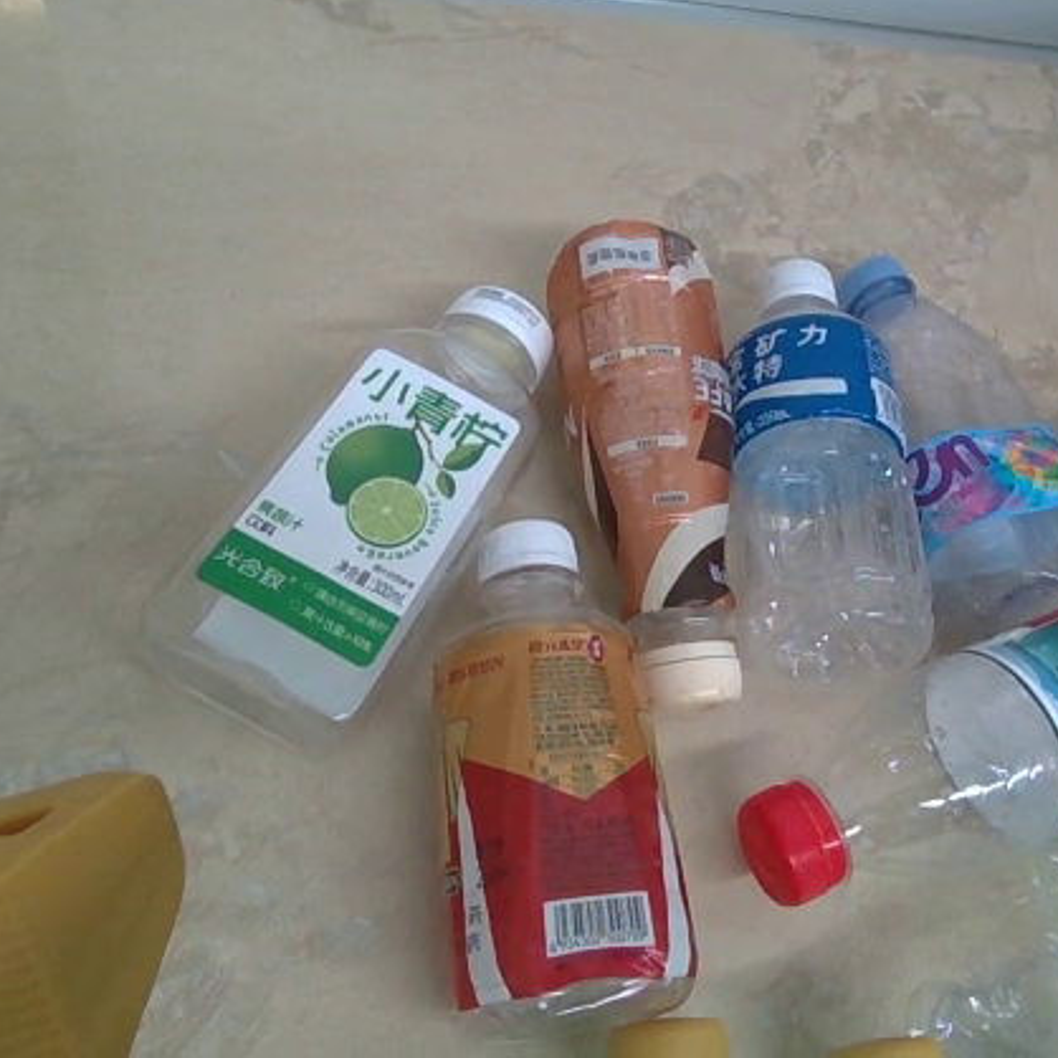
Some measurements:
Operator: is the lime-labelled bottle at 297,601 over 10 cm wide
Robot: Nope.
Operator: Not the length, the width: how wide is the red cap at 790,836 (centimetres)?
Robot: Around 2.8 cm.
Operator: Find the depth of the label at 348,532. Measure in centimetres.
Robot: Around 27.5 cm.
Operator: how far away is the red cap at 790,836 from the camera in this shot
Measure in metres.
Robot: Around 0.274 m.
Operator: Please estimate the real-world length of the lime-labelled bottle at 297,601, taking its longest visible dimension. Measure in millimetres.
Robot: Around 156 mm.
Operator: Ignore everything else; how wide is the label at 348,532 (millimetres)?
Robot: Around 53 mm.
